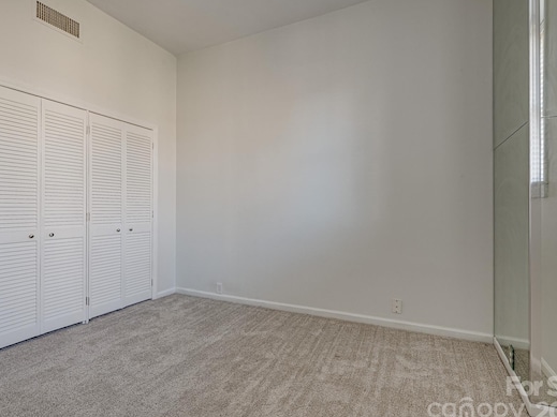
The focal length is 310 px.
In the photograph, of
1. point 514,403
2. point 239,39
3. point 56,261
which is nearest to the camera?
point 514,403

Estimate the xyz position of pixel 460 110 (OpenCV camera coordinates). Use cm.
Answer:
(160, -86, 278)

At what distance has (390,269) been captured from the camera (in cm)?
305

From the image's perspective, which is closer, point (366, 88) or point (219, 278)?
point (366, 88)

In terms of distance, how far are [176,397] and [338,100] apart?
2.94 meters

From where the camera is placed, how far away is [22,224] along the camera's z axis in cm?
262

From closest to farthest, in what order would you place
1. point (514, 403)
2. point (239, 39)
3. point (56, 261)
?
point (514, 403), point (56, 261), point (239, 39)

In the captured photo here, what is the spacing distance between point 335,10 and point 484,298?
314 cm

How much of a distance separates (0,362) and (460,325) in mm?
3735

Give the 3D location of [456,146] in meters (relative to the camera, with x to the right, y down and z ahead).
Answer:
(1.57, -0.55, 2.80)

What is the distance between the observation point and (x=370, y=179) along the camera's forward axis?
3.11 meters

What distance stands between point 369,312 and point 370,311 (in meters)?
0.02

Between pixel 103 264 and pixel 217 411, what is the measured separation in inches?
89.1

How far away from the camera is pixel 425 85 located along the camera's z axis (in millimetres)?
2911

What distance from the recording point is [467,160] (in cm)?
276

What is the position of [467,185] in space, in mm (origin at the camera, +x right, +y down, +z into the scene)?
(1649, -196, 2763)

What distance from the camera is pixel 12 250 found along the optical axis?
2560 millimetres

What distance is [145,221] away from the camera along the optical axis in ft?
12.7

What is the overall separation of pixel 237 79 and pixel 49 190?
2.36 m

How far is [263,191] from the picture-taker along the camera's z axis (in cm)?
369

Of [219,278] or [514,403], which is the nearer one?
[514,403]

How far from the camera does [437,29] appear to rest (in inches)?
113

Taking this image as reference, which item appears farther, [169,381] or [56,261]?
[56,261]
